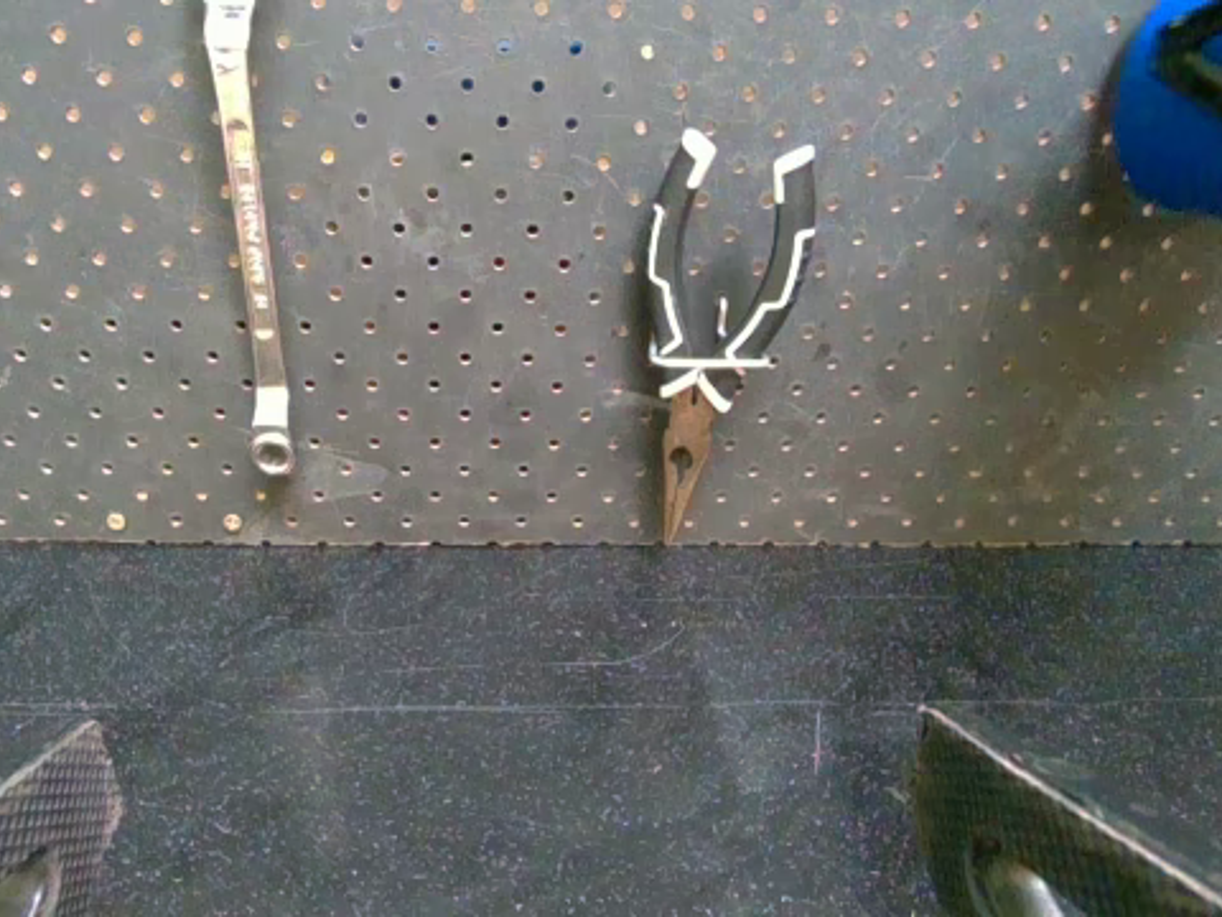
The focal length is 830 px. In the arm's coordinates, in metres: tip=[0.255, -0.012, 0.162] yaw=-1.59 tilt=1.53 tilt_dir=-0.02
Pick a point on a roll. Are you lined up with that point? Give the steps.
Roll: pixel (1187, 115)
Going straight down, the gripper lands: below the image
Error right in the image ≈ 0.224 m
Error up in the image ≈ 0.254 m
Image right, in the arm's axes = (cos(yaw), sin(yaw)) = (cos(-1.59), sin(-1.59)) = (-0.019, -1.000)
Image up, in the arm's axes = (-sin(yaw), cos(yaw)) = (1.000, -0.019)
Move = error right × image right + error up × image up = 0.224 × (-0.019, -1.000) + 0.254 × (1.000, -0.019) = (0.250, -0.229) m
Goal = tip + move = (0.255, -0.012) + (0.250, -0.229) = (0.505, -0.241) m
Length of the move = √(0.250² + (-0.229)²) = 0.339 m
Lined up (within 0.02 m)? 0.339 ≥ 0.02, so no
